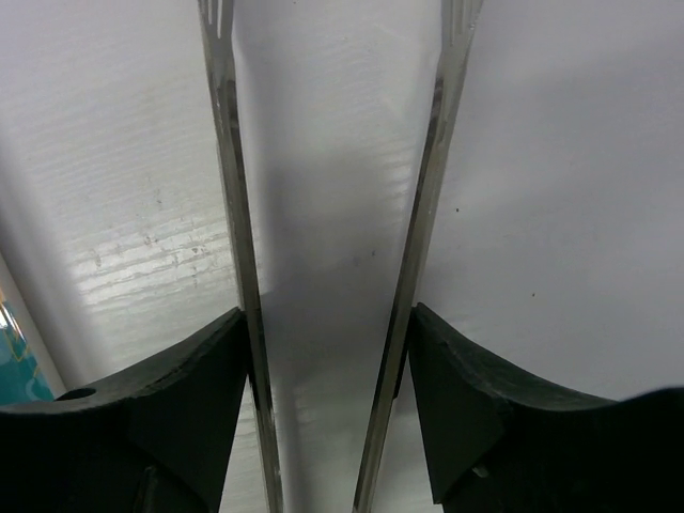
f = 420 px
The depth at the point at x=68, y=408 is 6.4 centimetres.
The distance from the camera to the point at x=139, y=297 is 15.0 centimetres.
The range from the camera to the point at x=618, y=18 is 13.9 centimetres.
A string stretched from the point at x=139, y=297 to the point at x=68, y=408 would measure 9.2 centimetres.
The camera is separated from the point at x=399, y=228 by 14.7 centimetres.
Judging by eye, the point at x=467, y=84 is 14.1 centimetres from the camera.
A string stretched from the point at x=222, y=167 to the point at x=399, y=228 would measure 6.4 centimetres.
From where the picture was taken, the point at x=222, y=167 is about 14.4 centimetres away.
